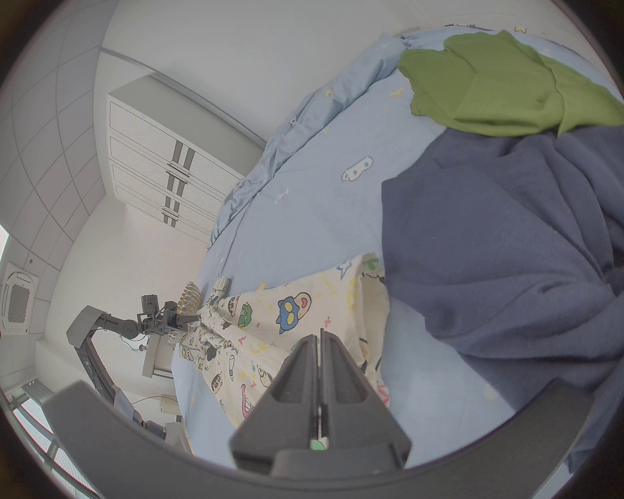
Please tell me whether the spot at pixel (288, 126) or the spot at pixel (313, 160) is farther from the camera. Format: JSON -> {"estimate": "spot at pixel (288, 126)"}
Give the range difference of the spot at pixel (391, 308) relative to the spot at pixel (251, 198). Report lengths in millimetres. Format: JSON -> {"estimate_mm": -608}
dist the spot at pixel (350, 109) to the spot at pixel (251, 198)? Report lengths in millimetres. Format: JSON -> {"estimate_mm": 531}
